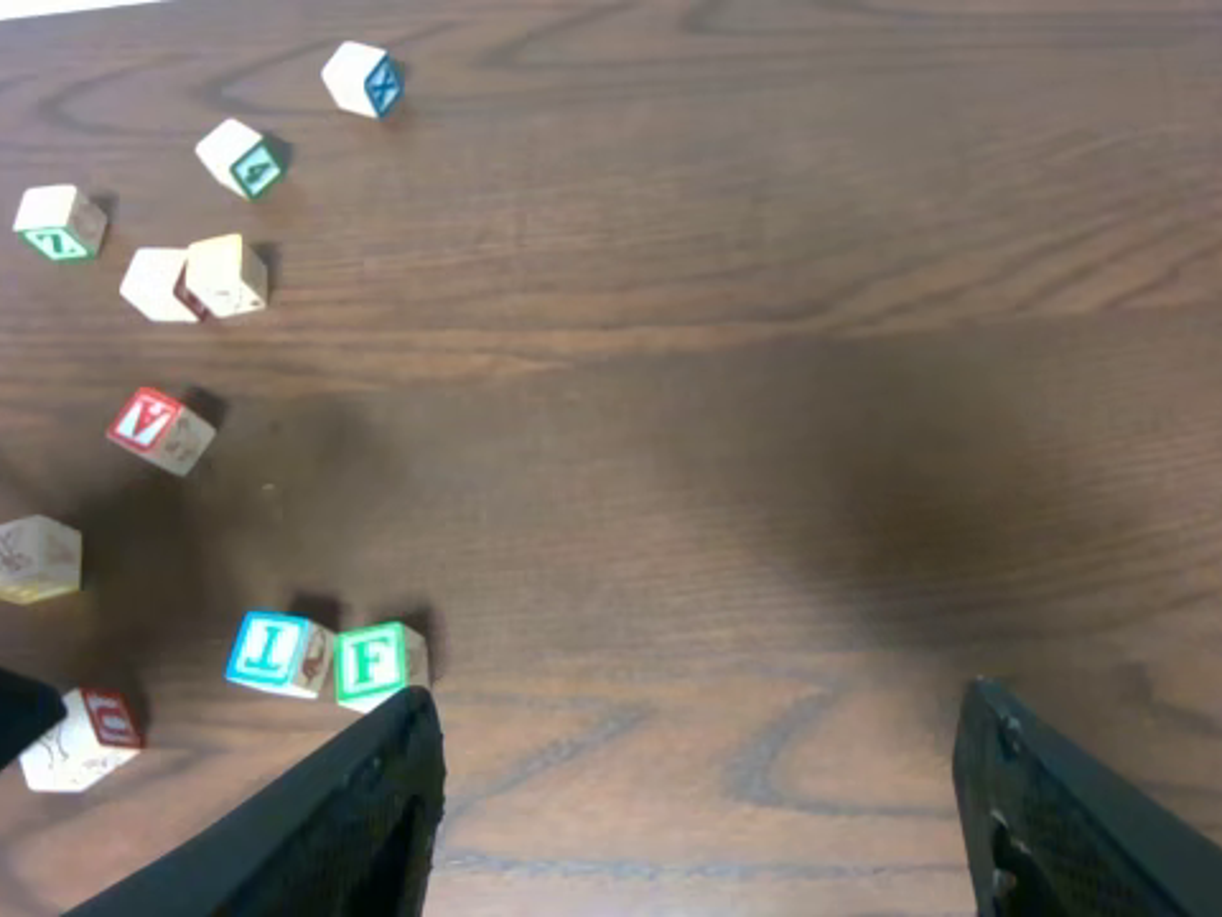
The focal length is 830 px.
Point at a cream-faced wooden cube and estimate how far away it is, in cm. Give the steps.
Pixel: (31, 548)
Opposite edges: (28, 518), (28, 602)
Apparent size = 602 - 518 = 84 px
True size: about 4.1 cm
Depth = focal length * true size / apparent size = 830 * 4.1 / 84 = 40.5 cm
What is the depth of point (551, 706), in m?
0.366
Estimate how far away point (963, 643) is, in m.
0.365
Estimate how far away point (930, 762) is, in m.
0.346
